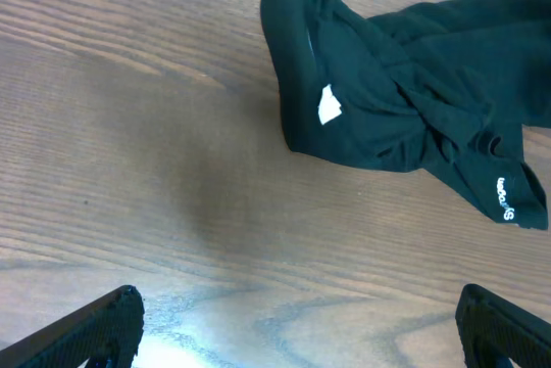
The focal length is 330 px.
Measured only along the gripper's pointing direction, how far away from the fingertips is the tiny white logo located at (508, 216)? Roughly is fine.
0.24 metres along the approach axis.
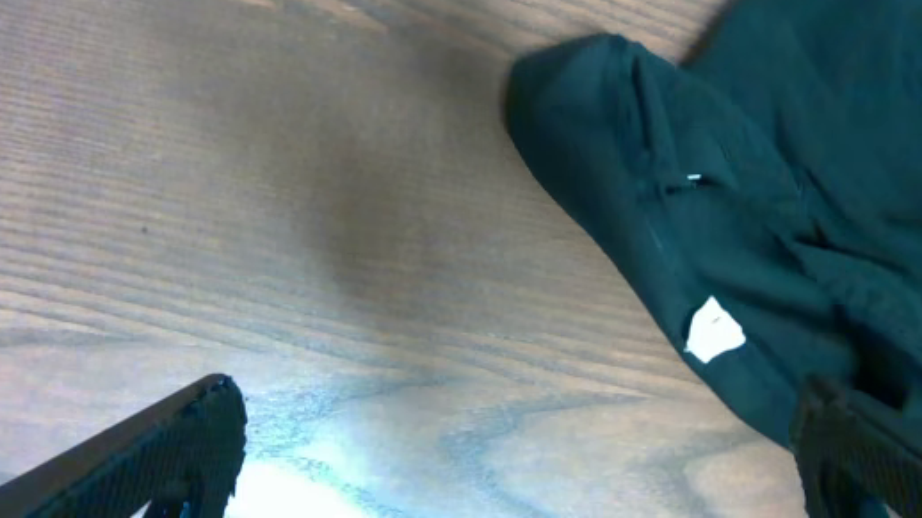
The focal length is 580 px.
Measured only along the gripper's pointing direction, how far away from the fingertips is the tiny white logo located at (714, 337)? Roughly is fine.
0.17 metres along the approach axis.
